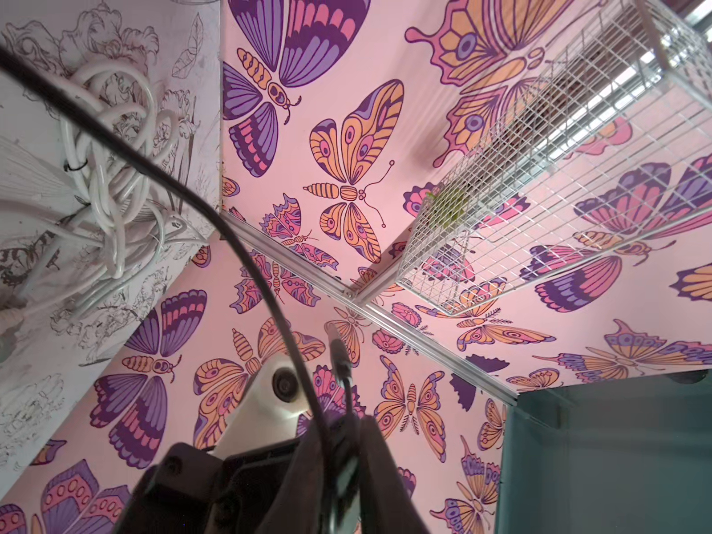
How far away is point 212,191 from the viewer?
575 mm

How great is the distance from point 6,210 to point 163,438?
19.27 inches

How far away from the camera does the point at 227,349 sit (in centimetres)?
65.5

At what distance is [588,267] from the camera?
0.497 meters

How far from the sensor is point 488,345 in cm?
77.7

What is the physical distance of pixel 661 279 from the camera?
472 millimetres

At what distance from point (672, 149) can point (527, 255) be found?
0.212 metres

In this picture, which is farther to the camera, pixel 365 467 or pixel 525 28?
pixel 525 28

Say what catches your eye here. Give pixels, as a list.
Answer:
- small plug [340, 356]

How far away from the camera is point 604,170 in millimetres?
372

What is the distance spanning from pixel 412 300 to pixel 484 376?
340 mm

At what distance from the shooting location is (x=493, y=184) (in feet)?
1.246

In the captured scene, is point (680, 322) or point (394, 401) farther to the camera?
point (394, 401)

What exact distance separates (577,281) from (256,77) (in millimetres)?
602

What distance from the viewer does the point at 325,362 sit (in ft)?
2.351

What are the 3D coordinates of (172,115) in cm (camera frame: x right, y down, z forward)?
(-20.4, -15.8, 32.5)

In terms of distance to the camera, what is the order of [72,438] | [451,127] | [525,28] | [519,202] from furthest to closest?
[72,438], [519,202], [451,127], [525,28]

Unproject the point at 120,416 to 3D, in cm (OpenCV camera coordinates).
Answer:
(-43.9, 26.1, 54.7)
